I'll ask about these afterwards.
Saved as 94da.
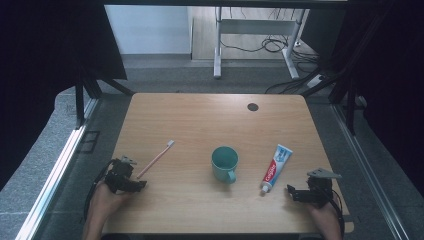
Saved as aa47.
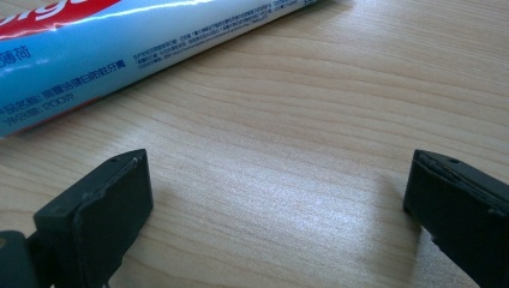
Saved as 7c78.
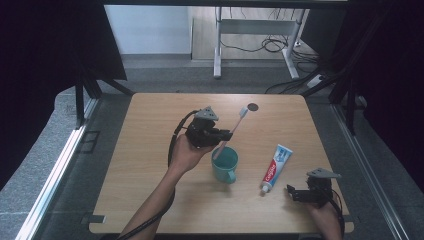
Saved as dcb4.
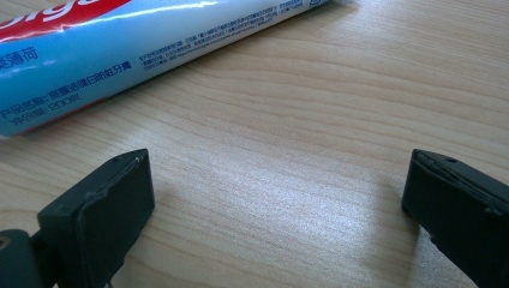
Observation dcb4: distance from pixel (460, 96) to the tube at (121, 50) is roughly 14.9 cm
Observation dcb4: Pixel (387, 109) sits 11.7 cm from the camera.
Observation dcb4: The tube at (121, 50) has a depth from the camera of 10.0 cm.
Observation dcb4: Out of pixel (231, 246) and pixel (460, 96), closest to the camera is pixel (231, 246).
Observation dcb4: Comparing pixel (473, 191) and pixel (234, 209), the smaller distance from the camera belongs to pixel (473, 191).
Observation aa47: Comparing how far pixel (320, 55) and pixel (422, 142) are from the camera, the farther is pixel (320, 55).
